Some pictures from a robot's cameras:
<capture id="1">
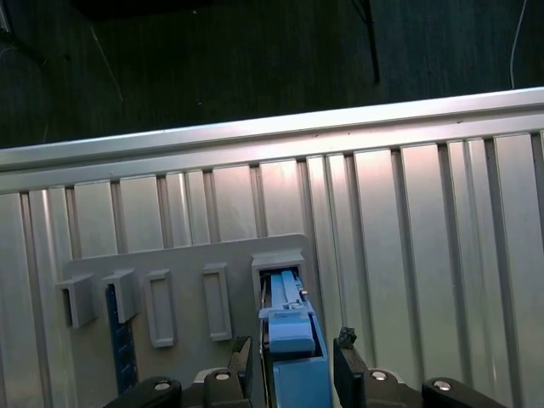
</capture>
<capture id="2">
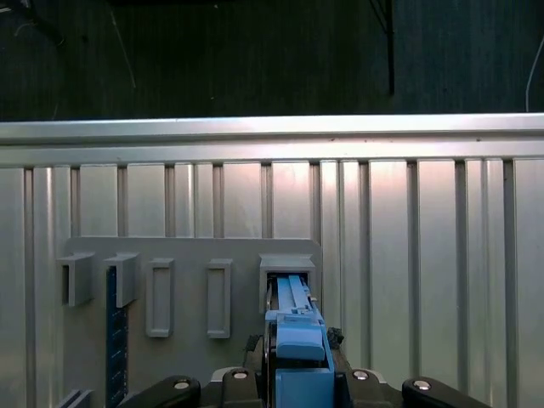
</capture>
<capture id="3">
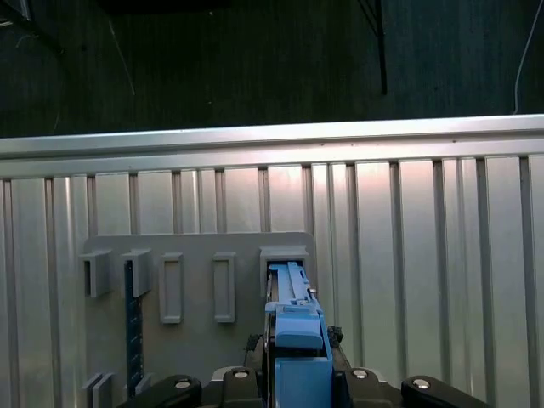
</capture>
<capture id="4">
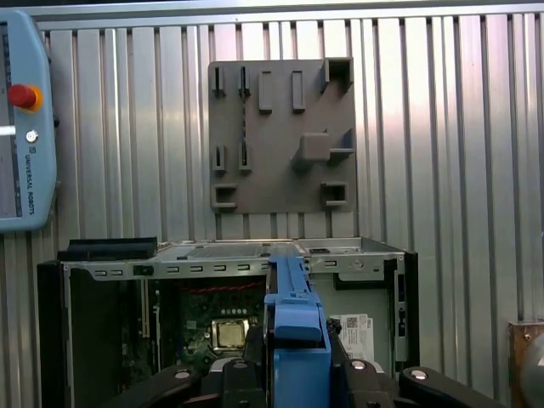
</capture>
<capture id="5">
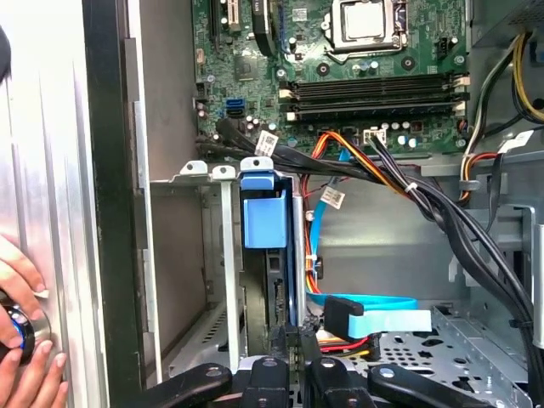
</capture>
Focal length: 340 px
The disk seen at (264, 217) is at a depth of 17.8 cm.
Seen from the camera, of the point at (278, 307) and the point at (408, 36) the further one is the point at (408, 36).
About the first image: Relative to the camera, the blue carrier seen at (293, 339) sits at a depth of 12.4 cm.
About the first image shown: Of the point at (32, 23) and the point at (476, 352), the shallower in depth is the point at (476, 352).
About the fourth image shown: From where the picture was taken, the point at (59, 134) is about 48.2 cm away.
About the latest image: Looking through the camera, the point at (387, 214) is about 32.4 cm away.
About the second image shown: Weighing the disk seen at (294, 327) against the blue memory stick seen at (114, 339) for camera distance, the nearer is the disk.
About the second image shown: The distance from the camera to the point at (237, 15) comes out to 109.8 cm.
